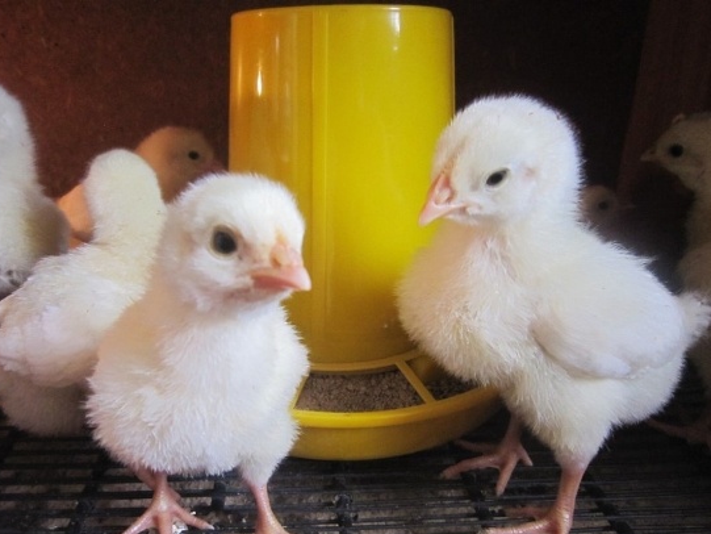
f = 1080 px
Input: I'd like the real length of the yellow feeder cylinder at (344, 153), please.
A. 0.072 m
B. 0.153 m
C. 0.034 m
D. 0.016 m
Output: B. 0.153 m
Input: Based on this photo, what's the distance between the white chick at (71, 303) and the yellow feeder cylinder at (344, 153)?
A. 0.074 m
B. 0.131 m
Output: B. 0.131 m
